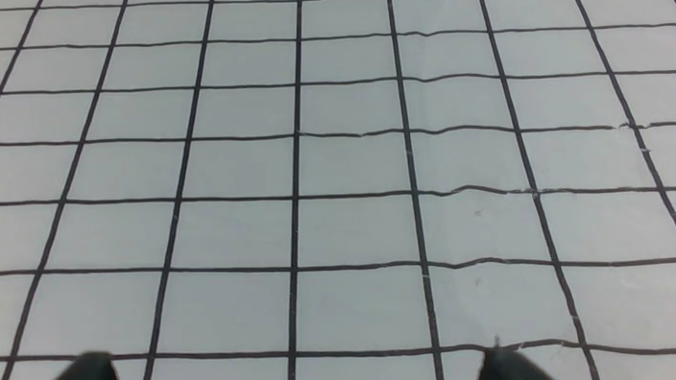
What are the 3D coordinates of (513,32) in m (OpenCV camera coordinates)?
(0.083, -0.075, 0.420)

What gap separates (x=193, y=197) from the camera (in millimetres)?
331

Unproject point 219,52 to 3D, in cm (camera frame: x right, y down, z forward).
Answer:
(-5.6, -6.5, 40.7)

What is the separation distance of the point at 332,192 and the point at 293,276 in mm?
46

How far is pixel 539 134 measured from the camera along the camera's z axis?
361mm

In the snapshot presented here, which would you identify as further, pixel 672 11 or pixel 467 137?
pixel 672 11

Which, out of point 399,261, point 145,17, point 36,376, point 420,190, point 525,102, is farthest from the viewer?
point 145,17

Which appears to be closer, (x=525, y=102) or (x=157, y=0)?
(x=525, y=102)

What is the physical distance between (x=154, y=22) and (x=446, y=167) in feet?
0.569

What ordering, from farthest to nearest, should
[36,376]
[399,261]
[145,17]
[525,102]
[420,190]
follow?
[145,17] > [525,102] > [420,190] > [399,261] > [36,376]

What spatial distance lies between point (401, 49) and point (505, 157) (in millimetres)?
87

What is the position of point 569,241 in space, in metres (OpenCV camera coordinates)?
(0.082, 0.018, 0.315)

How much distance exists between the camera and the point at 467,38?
41.5cm

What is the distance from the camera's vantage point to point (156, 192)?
0.332 metres

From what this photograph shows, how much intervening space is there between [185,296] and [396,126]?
123 mm

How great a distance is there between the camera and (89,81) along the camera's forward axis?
15.29 inches

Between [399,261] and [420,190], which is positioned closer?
[399,261]

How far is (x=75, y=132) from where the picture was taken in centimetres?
35.9

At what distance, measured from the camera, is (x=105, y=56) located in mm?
403

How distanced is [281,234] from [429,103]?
102mm

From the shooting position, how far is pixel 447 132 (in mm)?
362

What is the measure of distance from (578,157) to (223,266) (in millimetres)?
148

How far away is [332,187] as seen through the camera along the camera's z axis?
1.103ft
